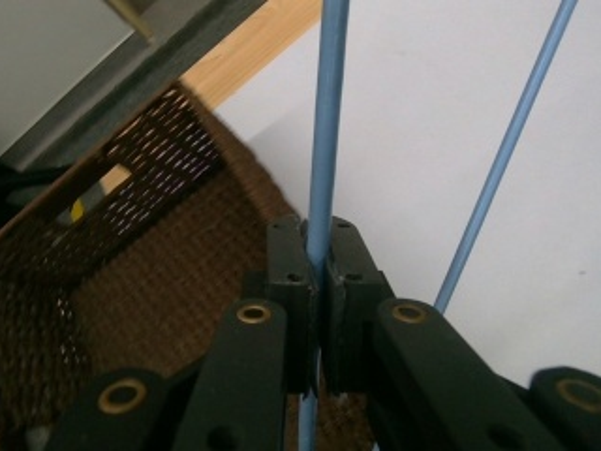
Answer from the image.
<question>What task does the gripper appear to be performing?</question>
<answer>Grasping a thin blue object</answer>
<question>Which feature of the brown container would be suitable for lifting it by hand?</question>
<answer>The cut-out opening in its side</answer>
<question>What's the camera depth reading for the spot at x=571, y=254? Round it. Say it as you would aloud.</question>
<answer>thirty centimetres</answer>
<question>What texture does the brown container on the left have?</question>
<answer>A woven texture</answer>
